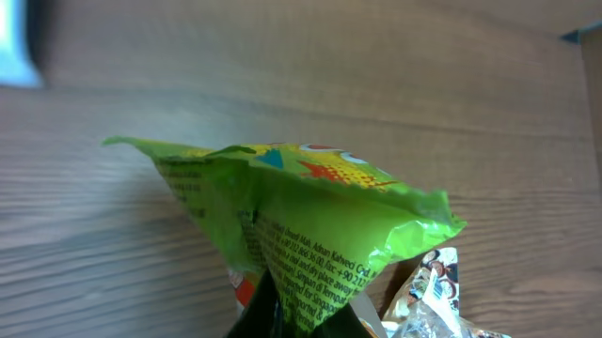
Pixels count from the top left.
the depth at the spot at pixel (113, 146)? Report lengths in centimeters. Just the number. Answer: 23.0
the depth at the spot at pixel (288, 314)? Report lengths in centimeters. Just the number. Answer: 6.6
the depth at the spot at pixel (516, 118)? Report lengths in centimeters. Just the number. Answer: 43.3
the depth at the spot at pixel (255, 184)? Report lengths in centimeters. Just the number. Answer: 8.0
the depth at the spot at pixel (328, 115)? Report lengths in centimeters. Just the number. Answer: 30.9
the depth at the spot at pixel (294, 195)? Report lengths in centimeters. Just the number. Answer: 7.1
